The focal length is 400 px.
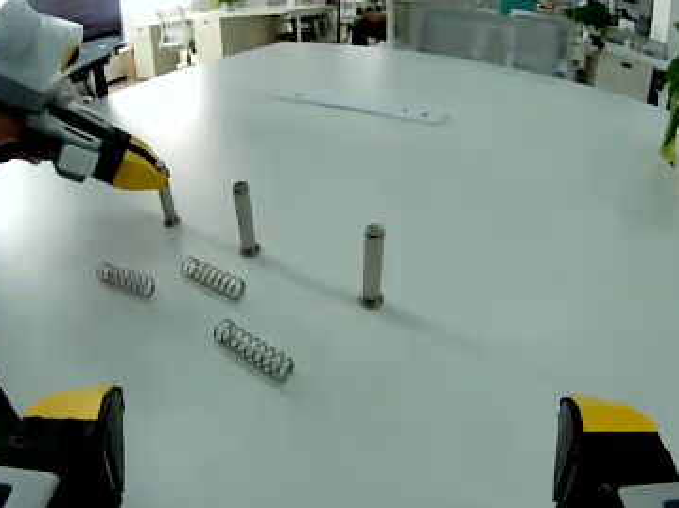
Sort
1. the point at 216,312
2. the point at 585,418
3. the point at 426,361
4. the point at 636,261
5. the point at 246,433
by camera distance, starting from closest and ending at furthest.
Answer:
1. the point at 585,418
2. the point at 246,433
3. the point at 426,361
4. the point at 216,312
5. the point at 636,261

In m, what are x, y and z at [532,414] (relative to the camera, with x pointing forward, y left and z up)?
(0.192, -0.106, -0.092)

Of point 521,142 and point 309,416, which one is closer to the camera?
point 309,416

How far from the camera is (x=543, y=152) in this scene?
0.473 metres

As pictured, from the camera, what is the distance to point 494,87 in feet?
2.432

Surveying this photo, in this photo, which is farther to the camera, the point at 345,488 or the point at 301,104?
the point at 301,104

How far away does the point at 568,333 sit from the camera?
0.775 feet

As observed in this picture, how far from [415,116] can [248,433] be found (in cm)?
50.8

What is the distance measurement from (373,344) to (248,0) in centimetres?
485.2

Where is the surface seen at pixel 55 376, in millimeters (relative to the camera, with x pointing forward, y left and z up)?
(202, 179, -85)

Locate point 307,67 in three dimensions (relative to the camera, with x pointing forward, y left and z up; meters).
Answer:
(0.873, 0.075, 0.440)

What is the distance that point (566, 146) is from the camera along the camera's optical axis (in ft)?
1.619

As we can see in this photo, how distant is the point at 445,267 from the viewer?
0.296 meters

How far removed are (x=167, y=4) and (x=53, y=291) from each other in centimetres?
497.6

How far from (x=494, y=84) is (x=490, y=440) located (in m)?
0.796

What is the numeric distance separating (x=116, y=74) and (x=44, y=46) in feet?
15.508

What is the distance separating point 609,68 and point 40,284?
10.698 ft

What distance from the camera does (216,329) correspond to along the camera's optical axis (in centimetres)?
23.9

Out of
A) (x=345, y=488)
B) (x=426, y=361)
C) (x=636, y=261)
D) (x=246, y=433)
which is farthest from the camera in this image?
(x=636, y=261)

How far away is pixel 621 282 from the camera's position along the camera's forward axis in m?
0.271

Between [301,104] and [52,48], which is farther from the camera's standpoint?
[301,104]

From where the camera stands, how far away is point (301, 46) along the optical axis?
3.763 feet

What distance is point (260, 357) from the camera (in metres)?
0.220
